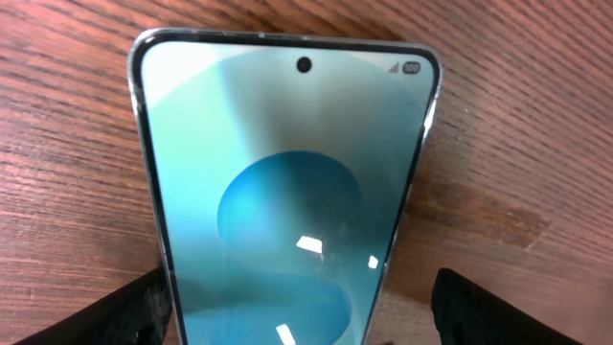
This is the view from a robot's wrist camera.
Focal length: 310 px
Give the two-axis move, ignoring depth, that centers the gripper on the phone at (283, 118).
Answer: left by 0.4 cm / up by 5.2 cm
